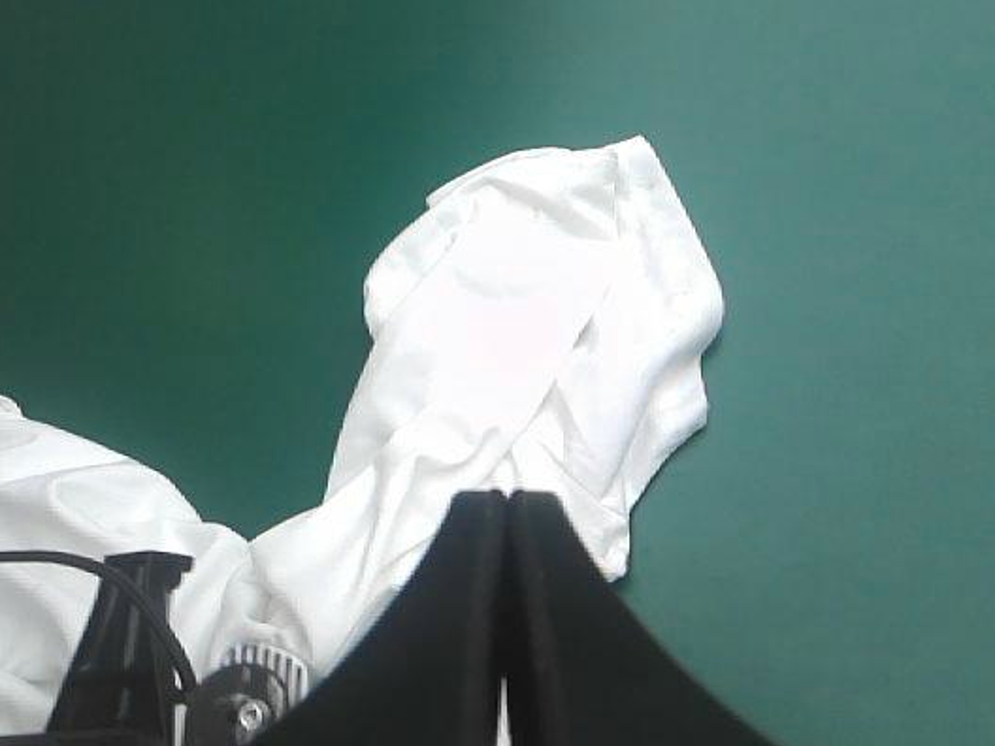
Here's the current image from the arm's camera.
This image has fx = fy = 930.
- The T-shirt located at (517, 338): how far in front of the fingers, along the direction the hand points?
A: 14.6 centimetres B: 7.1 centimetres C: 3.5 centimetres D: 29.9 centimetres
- D
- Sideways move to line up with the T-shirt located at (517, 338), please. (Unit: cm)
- 0.8 centimetres to the right
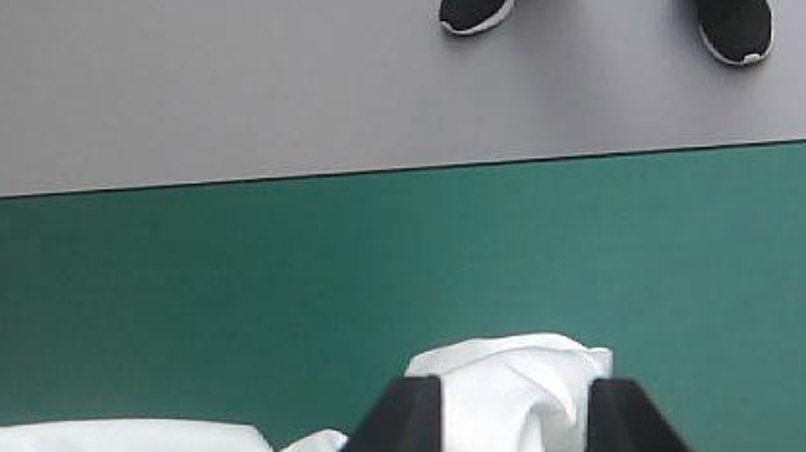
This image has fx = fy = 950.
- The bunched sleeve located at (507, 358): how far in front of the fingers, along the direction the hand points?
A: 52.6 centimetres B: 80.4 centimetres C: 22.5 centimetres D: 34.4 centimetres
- C
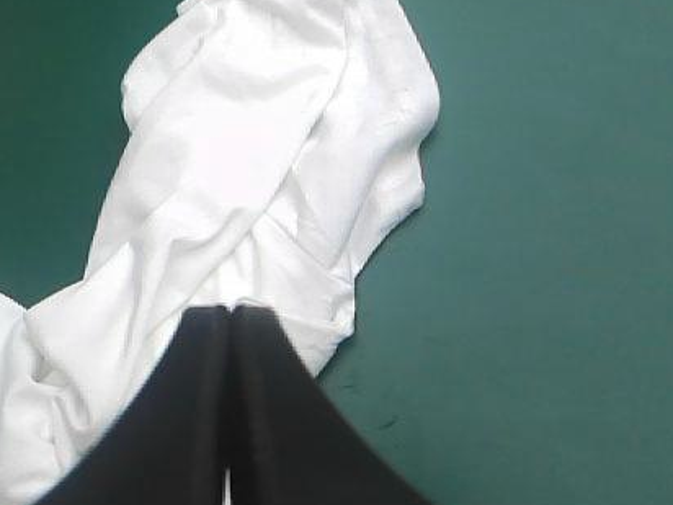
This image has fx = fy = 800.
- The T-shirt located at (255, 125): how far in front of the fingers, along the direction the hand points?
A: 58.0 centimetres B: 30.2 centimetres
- B
